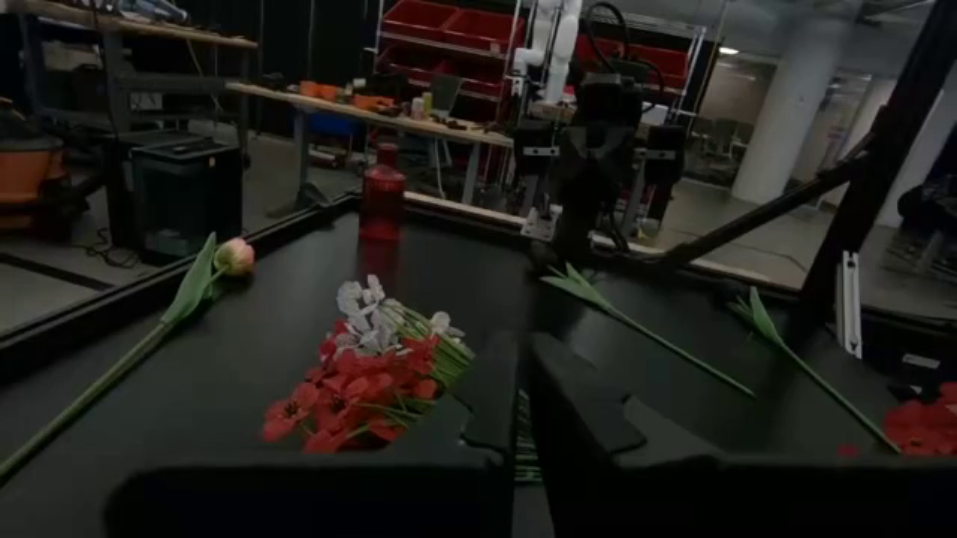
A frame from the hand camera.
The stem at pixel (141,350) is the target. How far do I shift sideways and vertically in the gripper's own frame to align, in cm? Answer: Left: 26.9 centimetres, down: 12.3 centimetres.
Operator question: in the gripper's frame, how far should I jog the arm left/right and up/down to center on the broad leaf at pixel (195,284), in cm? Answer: Left: 26.3 centimetres, down: 9.8 centimetres.
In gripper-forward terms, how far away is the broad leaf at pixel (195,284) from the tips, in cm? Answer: About 29.6 centimetres.
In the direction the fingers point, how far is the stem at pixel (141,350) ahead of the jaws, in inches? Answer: About 8.8 inches.
